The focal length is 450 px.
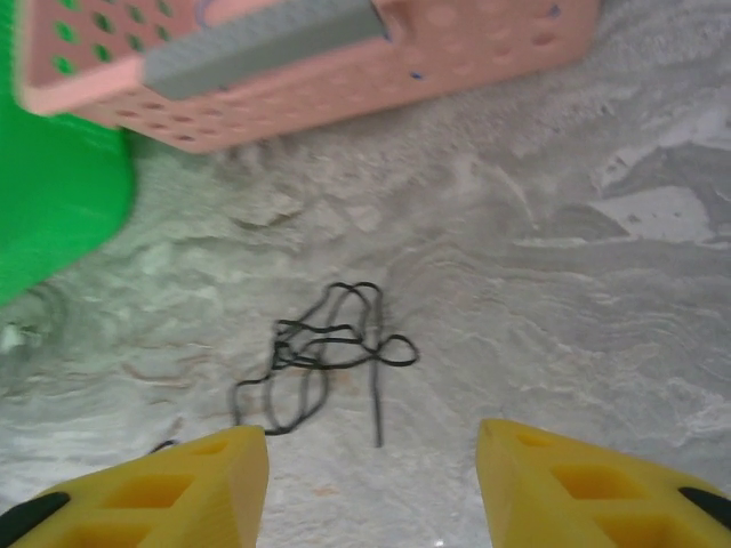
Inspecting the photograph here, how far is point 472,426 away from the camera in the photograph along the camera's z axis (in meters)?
0.170

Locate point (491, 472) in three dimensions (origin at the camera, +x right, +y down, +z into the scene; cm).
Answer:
(2.4, 3.8, 8.5)

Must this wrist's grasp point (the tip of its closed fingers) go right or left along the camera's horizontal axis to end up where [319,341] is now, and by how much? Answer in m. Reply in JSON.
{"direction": "left", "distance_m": 0.022}

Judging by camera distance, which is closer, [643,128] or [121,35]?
[643,128]

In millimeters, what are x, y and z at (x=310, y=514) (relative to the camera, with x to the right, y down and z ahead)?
(-25, 104, 192)

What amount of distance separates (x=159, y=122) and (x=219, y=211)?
0.052 metres

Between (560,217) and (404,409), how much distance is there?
0.315ft

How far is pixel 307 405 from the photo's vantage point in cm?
19.8

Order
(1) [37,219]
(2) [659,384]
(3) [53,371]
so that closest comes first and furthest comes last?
(2) [659,384] → (1) [37,219] → (3) [53,371]

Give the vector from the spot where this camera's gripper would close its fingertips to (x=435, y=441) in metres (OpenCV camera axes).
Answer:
(0.026, 0.030, 0.081)

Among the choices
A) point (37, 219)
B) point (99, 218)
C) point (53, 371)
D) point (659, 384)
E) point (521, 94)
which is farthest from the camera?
point (53, 371)

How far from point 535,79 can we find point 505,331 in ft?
0.328

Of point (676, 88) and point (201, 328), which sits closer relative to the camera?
point (676, 88)

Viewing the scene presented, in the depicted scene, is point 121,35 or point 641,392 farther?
point 121,35

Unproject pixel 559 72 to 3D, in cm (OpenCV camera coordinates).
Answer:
(7.4, -7.8, 17.1)

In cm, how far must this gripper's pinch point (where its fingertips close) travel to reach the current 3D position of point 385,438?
9.5

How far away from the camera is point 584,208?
163 millimetres

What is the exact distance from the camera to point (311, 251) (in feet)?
0.675

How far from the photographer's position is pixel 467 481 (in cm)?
16.8

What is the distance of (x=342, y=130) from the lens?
0.206 metres

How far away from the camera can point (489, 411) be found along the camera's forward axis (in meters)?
0.168

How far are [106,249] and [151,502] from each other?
0.744 ft

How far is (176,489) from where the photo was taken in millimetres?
71

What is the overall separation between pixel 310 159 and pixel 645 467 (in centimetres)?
18.0

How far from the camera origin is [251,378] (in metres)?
0.211

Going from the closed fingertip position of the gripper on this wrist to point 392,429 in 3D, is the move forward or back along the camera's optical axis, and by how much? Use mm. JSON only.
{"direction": "forward", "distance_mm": 88}

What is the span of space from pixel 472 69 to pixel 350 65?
0.047m
